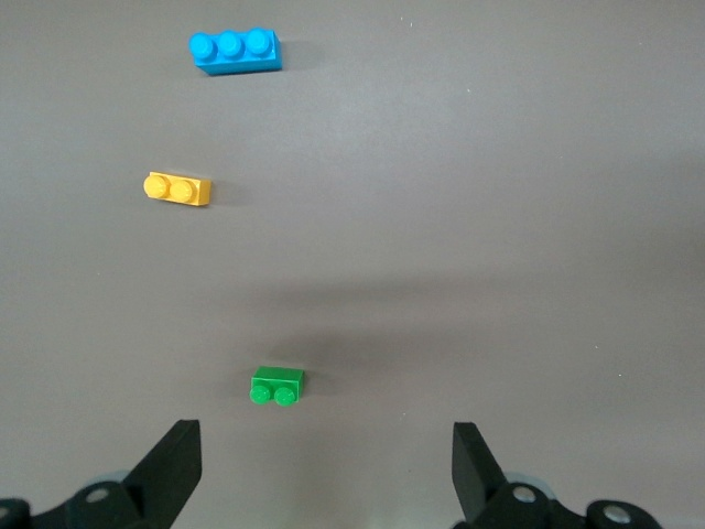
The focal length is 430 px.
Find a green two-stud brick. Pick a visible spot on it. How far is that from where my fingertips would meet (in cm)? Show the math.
Where the fingertips would meet: pixel (329, 430), depth ≈ 16.4 cm
Green two-stud brick: pixel (277, 387), depth ≈ 55.4 cm
Forward = object depth - fingertip depth = 55.4 - 16.4 = 39.0 cm
Right of the fingertips ≈ -9.2 cm
Down from the fingertips ≈ 9.1 cm
Total distance = sqrt(forward^2 + right^2 + down^2) = sqrt(39.0^2 + (-9.2)^2 + 9.1^2) = 41.1 cm
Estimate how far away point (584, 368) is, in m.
0.58
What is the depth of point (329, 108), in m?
0.53
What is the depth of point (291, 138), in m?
0.53
